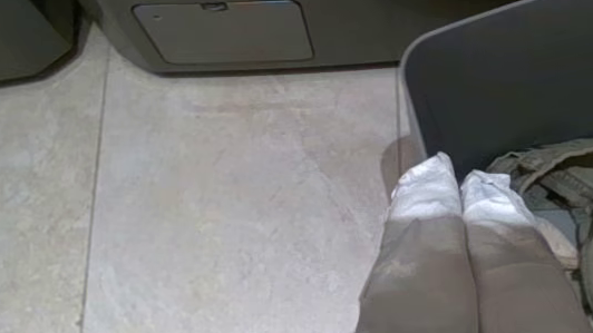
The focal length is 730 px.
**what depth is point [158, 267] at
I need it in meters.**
0.800 m

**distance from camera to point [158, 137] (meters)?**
0.860 m

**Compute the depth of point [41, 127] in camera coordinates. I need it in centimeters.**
89.4 cm

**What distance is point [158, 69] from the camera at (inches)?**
34.2 in

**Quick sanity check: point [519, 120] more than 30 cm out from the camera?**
Yes

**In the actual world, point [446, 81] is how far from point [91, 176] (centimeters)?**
46.2 cm

